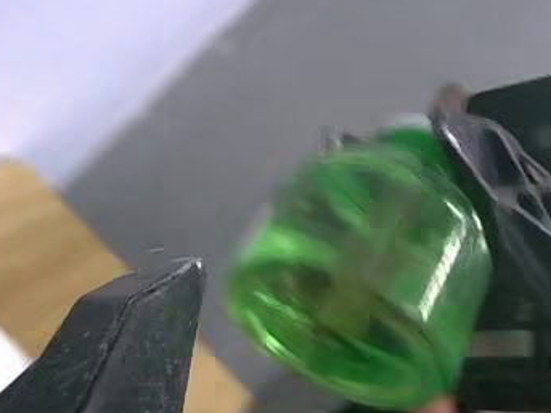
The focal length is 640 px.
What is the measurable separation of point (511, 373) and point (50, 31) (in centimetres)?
38.3

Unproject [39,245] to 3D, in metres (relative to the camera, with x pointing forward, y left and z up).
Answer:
(0.526, 0.181, -0.030)

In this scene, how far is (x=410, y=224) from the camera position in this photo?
0.121 m

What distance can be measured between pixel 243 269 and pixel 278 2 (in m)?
0.620

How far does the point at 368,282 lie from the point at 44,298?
16.47 inches

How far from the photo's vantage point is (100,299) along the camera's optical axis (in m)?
0.085

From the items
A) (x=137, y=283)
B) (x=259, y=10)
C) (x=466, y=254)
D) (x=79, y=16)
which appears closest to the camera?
(x=137, y=283)

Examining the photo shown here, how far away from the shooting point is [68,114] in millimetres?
607

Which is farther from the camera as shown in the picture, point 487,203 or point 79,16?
point 79,16

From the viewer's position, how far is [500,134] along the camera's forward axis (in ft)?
0.461

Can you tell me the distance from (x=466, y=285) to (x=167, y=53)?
0.606m

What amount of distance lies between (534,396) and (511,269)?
5.4 cm

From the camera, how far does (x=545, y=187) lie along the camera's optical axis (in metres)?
0.153

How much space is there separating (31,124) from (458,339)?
50.3cm

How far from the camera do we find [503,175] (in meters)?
0.137

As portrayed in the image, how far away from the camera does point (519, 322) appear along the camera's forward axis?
15.9 cm

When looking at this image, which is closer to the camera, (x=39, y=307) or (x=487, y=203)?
(x=487, y=203)

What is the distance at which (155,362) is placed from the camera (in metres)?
0.084

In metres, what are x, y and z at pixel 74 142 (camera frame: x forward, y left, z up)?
(0.687, 0.202, 0.065)

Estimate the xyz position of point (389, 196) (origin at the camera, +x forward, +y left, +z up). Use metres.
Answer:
(0.123, -0.022, 0.002)

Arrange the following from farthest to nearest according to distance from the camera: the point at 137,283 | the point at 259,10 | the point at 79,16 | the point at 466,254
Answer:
1. the point at 259,10
2. the point at 79,16
3. the point at 466,254
4. the point at 137,283

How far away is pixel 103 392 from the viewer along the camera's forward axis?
0.069 metres
